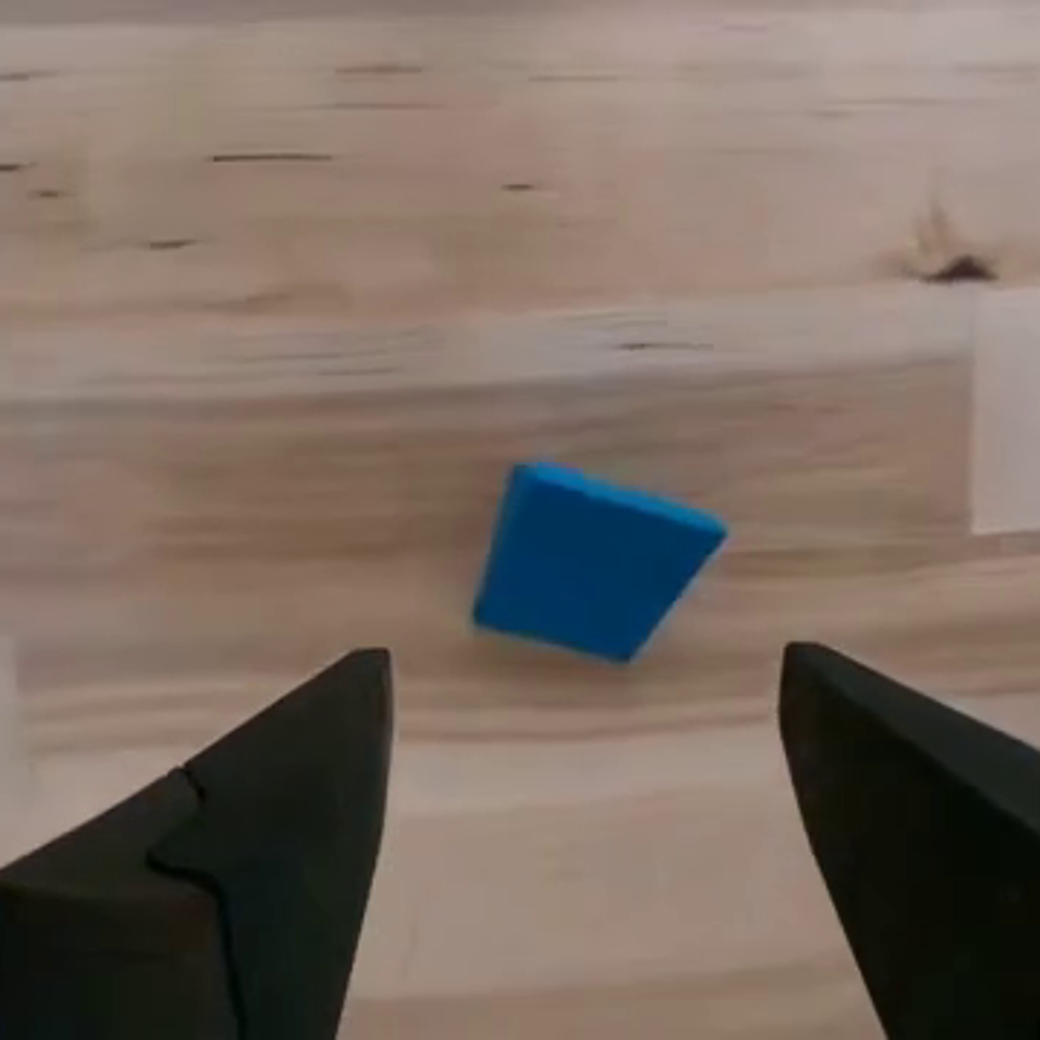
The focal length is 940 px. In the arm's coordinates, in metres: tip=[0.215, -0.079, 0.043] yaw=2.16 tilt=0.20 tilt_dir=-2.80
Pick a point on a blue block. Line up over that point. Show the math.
Blue block: pixel (602, 550)
Spot straight below the gripper: (563, 588)
Gap right in the image ~ 0.006 m
Gap up in the image ~ 0.007 m
Image right, in the arm's axes = (cos(yaw), sin(yaw)) = (cos(2.16), sin(2.16)) = (-0.556, 0.831)
Image up, in the arm's axes = (-sin(yaw), cos(yaw)) = (-0.831, -0.556)
Move = gap right * image right + gap up * image up = 0.006 * (-0.556, 0.831) + 0.007 * (-0.831, -0.556) = (-0.009, 0.001) m
New position = tip + move = (0.215, -0.079) + (-0.009, 0.001) = (0.206, -0.078) m
Length of the move = sqrt((-0.009)**2 + 0.001**2) = 0.009 m
Lined up before the move (within 0.02 m)? 0.009 < 0.02, so yes
